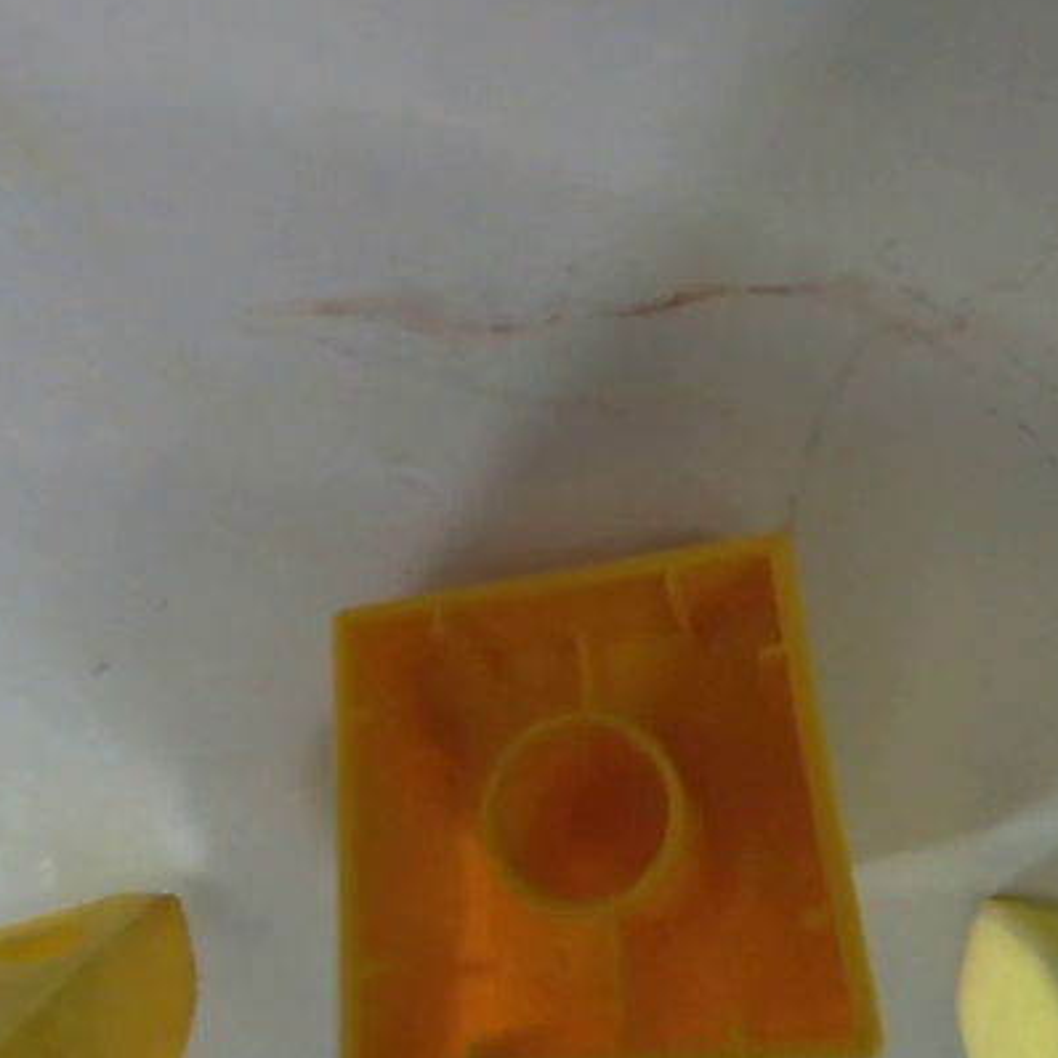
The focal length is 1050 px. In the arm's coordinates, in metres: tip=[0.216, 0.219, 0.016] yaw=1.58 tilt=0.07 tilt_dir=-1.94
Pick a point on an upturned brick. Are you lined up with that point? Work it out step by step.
Upturned brick: at (586, 828)
Where the gripper would land: (582, 934)
Gap right in the picture ≈ 0.001 m
Gap up in the picture ≈ 0.022 m
Picture right, in the arm's axes = (cos(yaw), sin(yaw)) = (cos(1.58), sin(1.58)) = (-0.009, 1.000)
Picture up, in the arm's axes = (-sin(yaw), cos(yaw)) = (-1.000, -0.009)
Move = gap right · picture right + gap up · picture up = 0.001 · (-0.009, 1.000) + 0.022 · (-1.000, -0.009) = (-0.022, 0.001) m
Target = tip + move = (0.216, 0.219) + (-0.022, 0.001) = (0.194, 0.220) m
Length of the move = √((-0.022)² + 0.001²) = 0.022 m
Lined up (within 0.02 m)? 0.022 ≥ 0.02, so no
